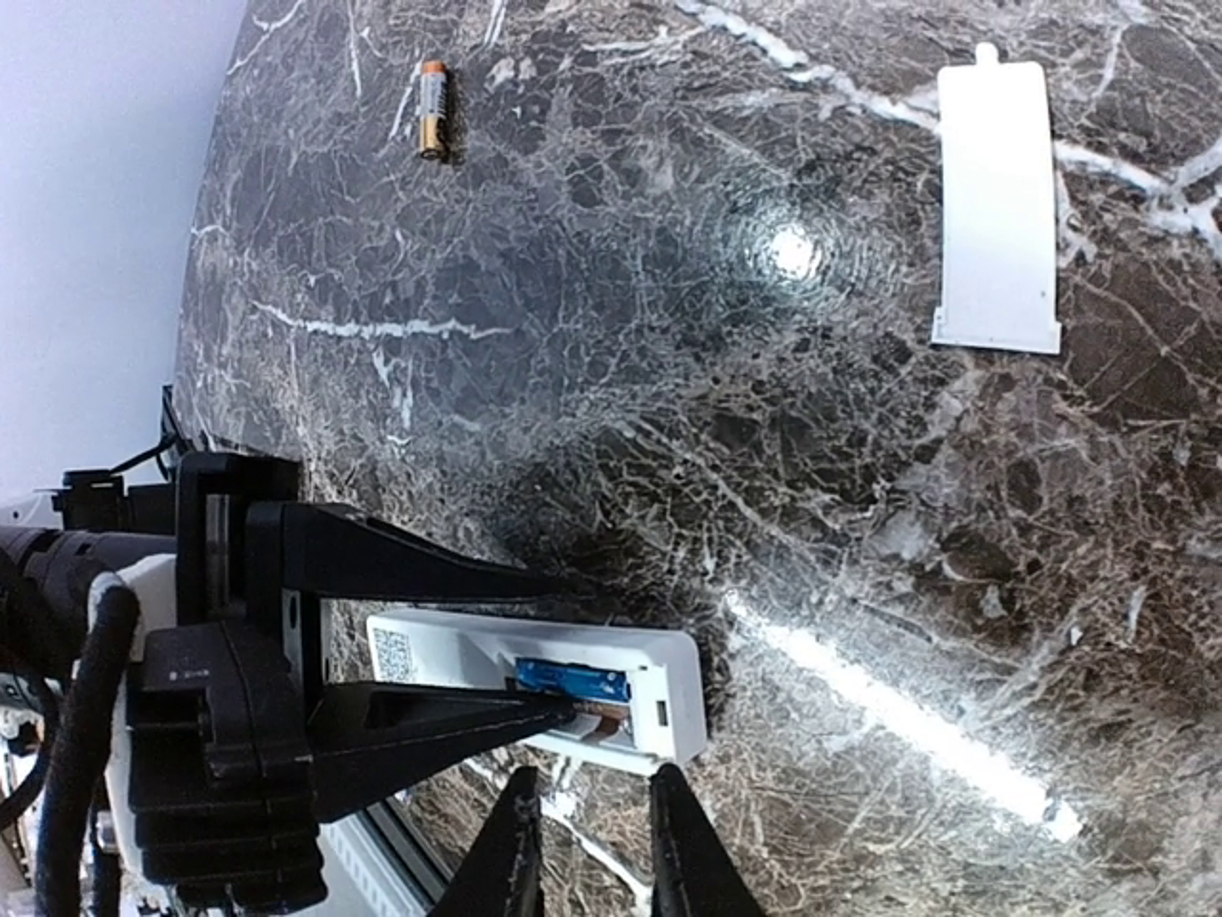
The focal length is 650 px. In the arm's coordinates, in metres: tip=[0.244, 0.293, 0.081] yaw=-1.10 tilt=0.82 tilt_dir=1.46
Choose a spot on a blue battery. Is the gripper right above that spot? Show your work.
Blue battery: pixel (583, 682)
Going straight down, the gripper lands at: (795, 667)
Error right in the picture ~ -0.054 m
Error up in the picture ~ -0.011 m
Picture right, in the arm's axes = (cos(yaw), sin(yaw)) = (cos(-1.10), sin(-1.10)) = (0.454, -0.891)
Picture up, in the arm's axes = (-sin(yaw), cos(yaw)) = (0.891, 0.454)
Move = error right * picture right + error up * picture up = -0.054 * (0.454, -0.891) + (-0.011) * (0.891, 0.454) = (-0.034, 0.043) m
New position = tip + move = (0.244, 0.293) + (-0.034, 0.043) = (0.210, 0.336) m
Length of the move = sqrt((-0.034)**2 + 0.043**2) = 0.055 m
Lined up (within 0.02 m)? 0.055 >= 0.02, so no
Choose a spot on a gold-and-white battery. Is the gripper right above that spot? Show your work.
Gold-and-white battery: pixel (434, 81)
Going straight down, the gripper lands at: (795, 667)
Error right in the picture ~ -0.138 m
Error up in the picture ~ 0.198 m
Picture right, in the arm's axes = (cos(yaw), sin(yaw)) = (cos(-1.10), sin(-1.10)) = (0.454, -0.891)
Picture up, in the arm's axes = (-sin(yaw), cos(yaw)) = (0.891, 0.454)
Move = error right * picture right + error up * picture up = -0.138 * (0.454, -0.891) + 0.198 * (0.891, 0.454) = (0.114, 0.213) m
New position = tip + move = (0.244, 0.293) + (0.114, 0.213) = (0.358, 0.506) m
Length of the move = sqrt(0.114**2 + 0.213**2) = 0.242 m
Lined up (within 0.02 m)? 0.242 >= 0.02, so no
